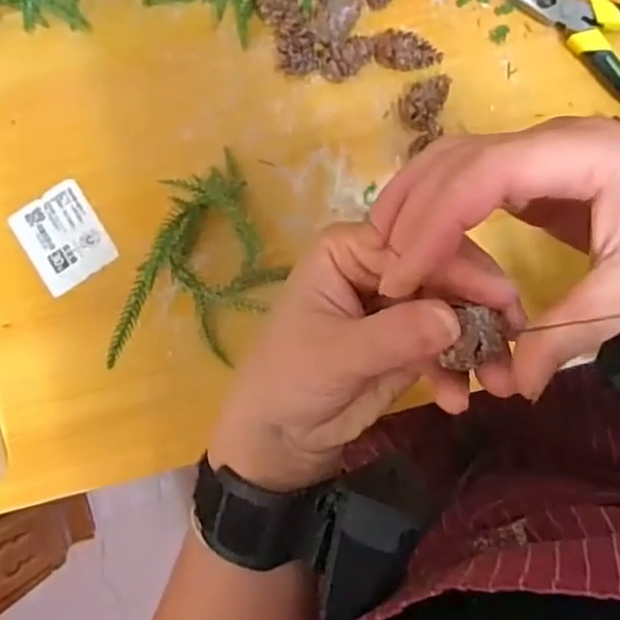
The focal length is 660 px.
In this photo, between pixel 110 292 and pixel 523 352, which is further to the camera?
pixel 110 292

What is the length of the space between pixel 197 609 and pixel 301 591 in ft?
0.165

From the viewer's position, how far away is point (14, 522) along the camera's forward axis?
0.820 m

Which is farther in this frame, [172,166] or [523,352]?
[172,166]

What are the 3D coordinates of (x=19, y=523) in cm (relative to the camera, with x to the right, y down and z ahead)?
(-32.9, 24.2, 82.9)

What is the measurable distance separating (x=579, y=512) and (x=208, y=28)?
0.340 meters

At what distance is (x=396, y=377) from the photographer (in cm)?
26.1

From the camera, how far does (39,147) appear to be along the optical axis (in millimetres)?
426

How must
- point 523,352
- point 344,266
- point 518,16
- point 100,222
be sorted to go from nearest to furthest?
point 523,352
point 344,266
point 518,16
point 100,222

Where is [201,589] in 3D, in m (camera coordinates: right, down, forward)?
(-0.046, 0.122, 0.311)

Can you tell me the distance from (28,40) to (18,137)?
0.062 meters

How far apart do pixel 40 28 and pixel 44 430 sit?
0.249m

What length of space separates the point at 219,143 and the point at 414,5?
0.477ft

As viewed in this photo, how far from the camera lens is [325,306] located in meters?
0.237

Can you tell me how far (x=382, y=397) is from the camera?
0.261m

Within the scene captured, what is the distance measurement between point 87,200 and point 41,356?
10.0 centimetres

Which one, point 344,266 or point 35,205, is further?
point 35,205

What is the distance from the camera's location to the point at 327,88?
394 millimetres

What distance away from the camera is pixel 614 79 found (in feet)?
1.164

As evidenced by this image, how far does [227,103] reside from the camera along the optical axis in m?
0.403

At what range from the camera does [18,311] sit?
43.1 centimetres

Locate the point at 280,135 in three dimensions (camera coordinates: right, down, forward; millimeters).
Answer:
(-17, -107, 399)

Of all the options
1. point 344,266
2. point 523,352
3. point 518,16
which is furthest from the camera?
point 518,16
